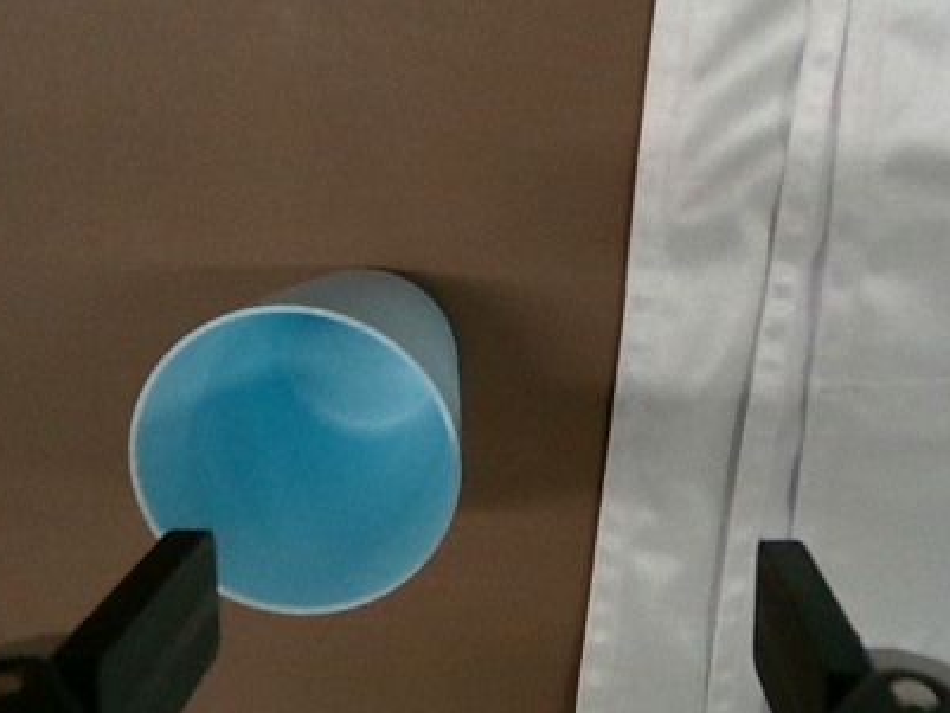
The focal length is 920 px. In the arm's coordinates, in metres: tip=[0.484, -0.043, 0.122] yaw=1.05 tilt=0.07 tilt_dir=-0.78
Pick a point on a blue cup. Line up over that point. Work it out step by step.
Blue cup: at (297, 422)
Where the gripper would land: (519, 367)
Gap right in the image: about -0.069 m
Gap up in the image: about -0.013 m
Image right, in the arm's axes = (cos(yaw), sin(yaw)) = (cos(1.05), sin(1.05)) = (0.498, 0.867)
Image up, in the arm's axes = (-sin(yaw), cos(yaw)) = (-0.867, 0.498)
Move = gap right * image right + gap up * image up = -0.069 * (0.498, 0.867) + (-0.013) * (-0.867, 0.498) = (-0.023, -0.066) m
Target = tip + move = (0.484, -0.043) + (-0.023, -0.066) = (0.461, -0.109) m
Distance to move = sqrt((-0.023)^2 + (-0.066)^2) = 0.070 m
Lined up to begin with (within 0.02 m)? 0.070 >= 0.02, so no
